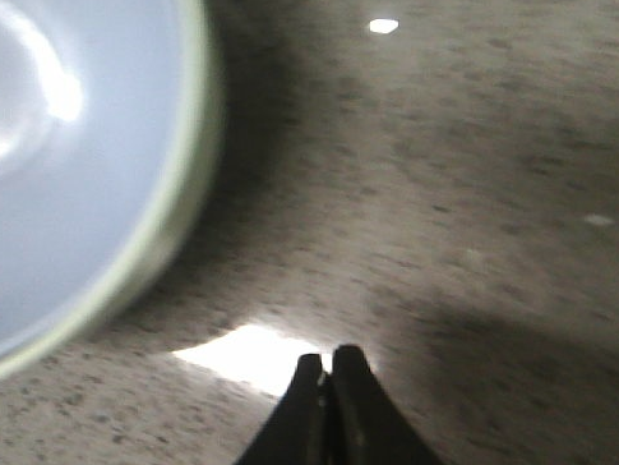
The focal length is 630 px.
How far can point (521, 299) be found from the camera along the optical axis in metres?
0.16

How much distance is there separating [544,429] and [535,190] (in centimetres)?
6.1

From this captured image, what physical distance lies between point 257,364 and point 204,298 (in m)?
0.03

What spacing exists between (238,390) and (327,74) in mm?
94

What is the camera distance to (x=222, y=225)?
18.5 cm

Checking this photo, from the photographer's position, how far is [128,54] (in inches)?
6.51

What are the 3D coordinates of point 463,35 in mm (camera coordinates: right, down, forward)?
(43, -54, 173)

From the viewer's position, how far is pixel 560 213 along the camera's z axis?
161 millimetres

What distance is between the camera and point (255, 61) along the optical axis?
0.19 meters

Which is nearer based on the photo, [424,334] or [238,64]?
[424,334]

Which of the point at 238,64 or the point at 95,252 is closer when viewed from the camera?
the point at 95,252

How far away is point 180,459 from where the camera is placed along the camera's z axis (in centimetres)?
18.1

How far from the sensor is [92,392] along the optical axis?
190 mm

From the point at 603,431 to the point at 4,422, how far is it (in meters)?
0.17

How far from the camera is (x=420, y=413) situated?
16.6cm

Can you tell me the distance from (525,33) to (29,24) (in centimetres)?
13.7

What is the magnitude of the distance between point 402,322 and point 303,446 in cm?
9.2

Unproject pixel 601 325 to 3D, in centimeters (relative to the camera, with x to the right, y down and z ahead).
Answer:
(7.3, 2.3, 15.6)

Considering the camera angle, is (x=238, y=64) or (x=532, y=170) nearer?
(x=532, y=170)

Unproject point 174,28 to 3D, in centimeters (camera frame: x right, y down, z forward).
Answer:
(-2.9, -4.4, 13.7)

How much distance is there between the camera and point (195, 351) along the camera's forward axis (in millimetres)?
183
